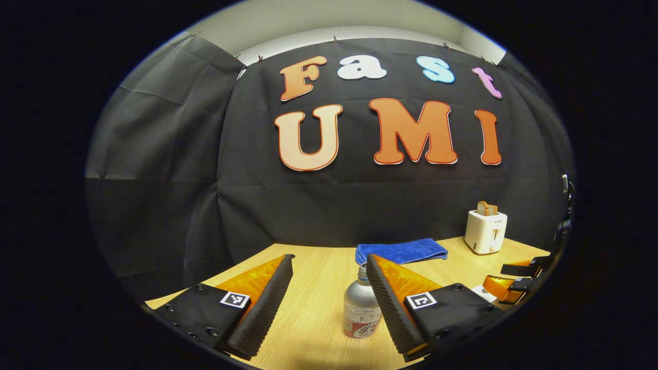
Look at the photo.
Of point <221, 230> and point <325, 296>, nearest the camera position is point <325, 296>.
The depth of point <442, 117> is 430 millimetres.
The distance between the lens and point <201, 240> is 475 millimetres.
